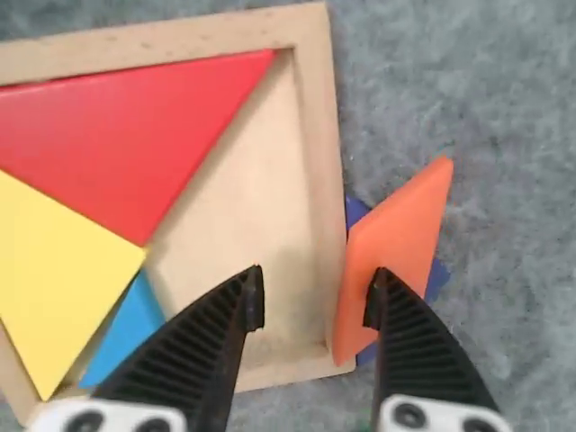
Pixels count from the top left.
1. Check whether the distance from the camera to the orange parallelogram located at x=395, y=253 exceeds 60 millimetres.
yes
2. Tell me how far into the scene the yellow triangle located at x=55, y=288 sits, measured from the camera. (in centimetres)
Close to 13 centimetres.
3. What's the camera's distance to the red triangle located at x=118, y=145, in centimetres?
I'd say 12 centimetres.
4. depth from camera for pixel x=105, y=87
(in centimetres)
It's roughly 11 centimetres from the lens.
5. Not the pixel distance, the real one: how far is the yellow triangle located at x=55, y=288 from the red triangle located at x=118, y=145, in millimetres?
It's about 54 millimetres.
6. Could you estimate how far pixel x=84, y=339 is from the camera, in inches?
About 6 inches from the camera.
